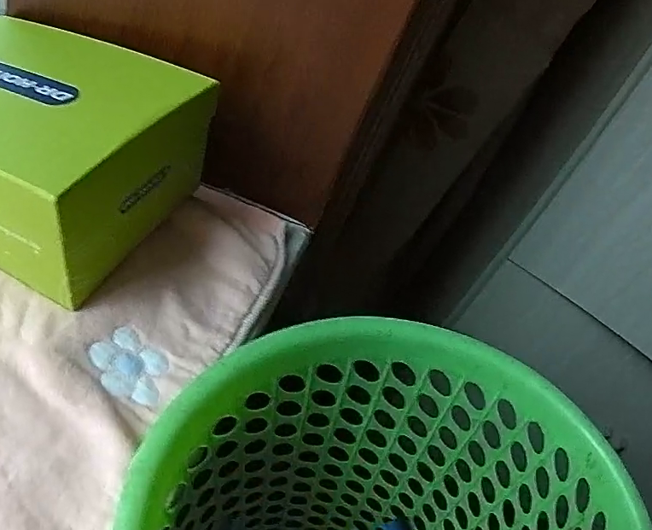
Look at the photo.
Prompt: what depth is the point at [267, 233] at
Use a full sentence.
Response: The z-distance from the camera to the point at [267, 233] is 14.4in.

Prompt: Of the point at [570, 527] and the point at [578, 299], which is a longer way from the camera? Use a full sentence.
Response: Checking the point at [570, 527] against the point at [578, 299], the farther from the camera turns out to be the point at [578, 299].

Prompt: Order the point at [186, 148] and the point at [43, 279] by distance to the camera: which is closest? Use a full sentence.
Response: Looking at the point at [186, 148] and the point at [43, 279], the camera sits closer to the point at [43, 279].

Prompt: Let me know the depth of the point at [175, 225]. Use a full sentence.
Response: From where the picture was taken, the point at [175, 225] is about 13.5in away.

Prompt: The point at [251, 474] is how far from the camera? Use a full sentence.
Response: The distance from the camera to the point at [251, 474] is 12.0in.

Prompt: How far are the point at [43, 279] and the point at [251, 474] from each other? Tell me briefly.
Response: The point at [43, 279] and the point at [251, 474] are 6.8in apart.

